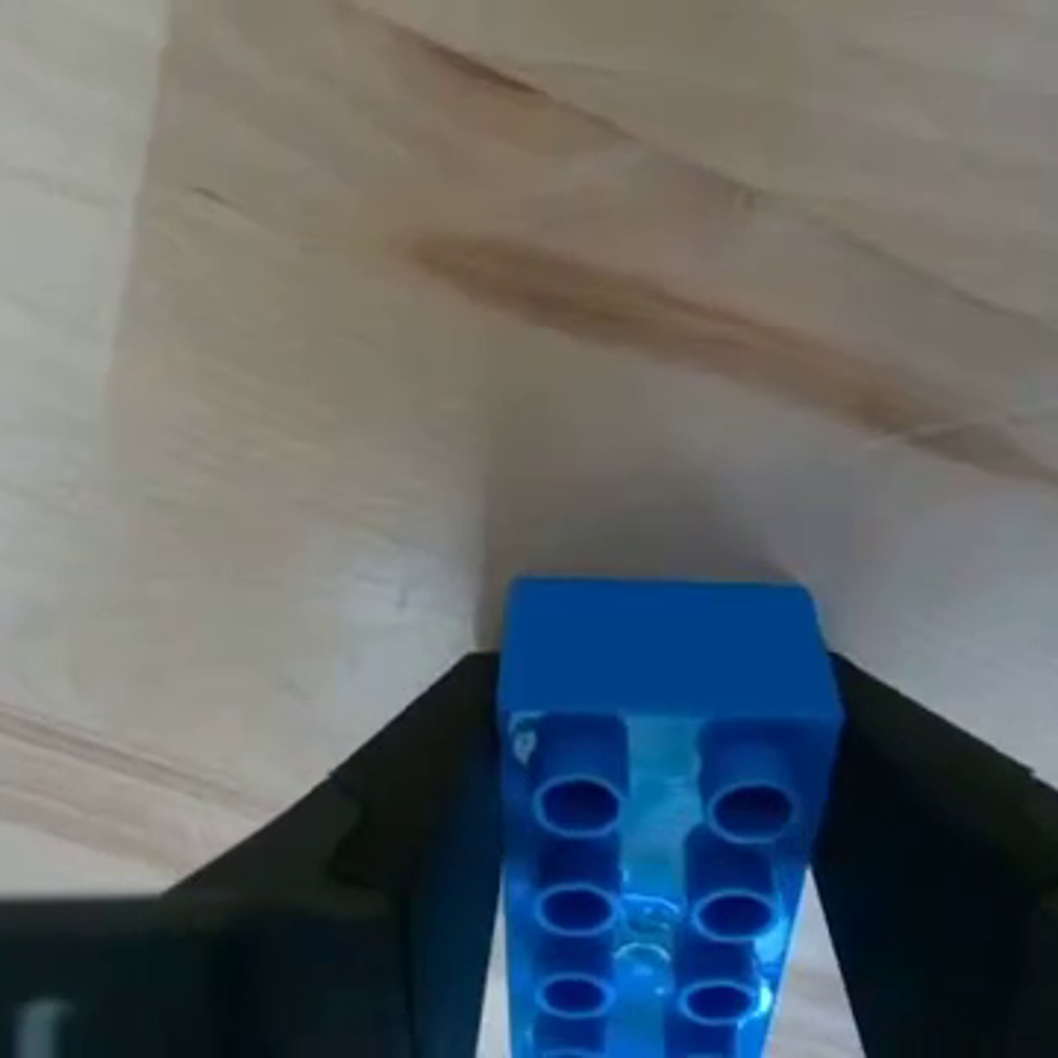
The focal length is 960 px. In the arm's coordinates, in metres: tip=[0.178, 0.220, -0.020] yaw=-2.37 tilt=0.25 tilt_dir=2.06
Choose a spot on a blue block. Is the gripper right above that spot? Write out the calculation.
Blue block: pixel (665, 809)
Spot straight below the gripper: (658, 687)
Error right in the image: about 0.000 m
Error up in the image: about 0.006 m (measured parallel to the ground, though from here the point appears below the landing spot)
Image right, in the arm's axes = (cos(yaw), sin(yaw)) = (cos(-2.37), sin(-2.37)) = (-0.717, -0.697)
Image up, in the arm's axes = (-sin(yaw), cos(yaw)) = (0.697, -0.717)
Move = error right * image right + error up * image up = 0.000 * (-0.717, -0.697) + 0.006 * (0.697, -0.717) = (0.004, -0.004) m
Target = tip + move = (0.178, 0.220) + (0.004, -0.004) = (0.182, 0.216) m
Distance to move = sqrt(0.004^2 + (-0.004)^2) = 0.006 m
Lined up (within 0.02 m)? 0.006 < 0.02, so yes
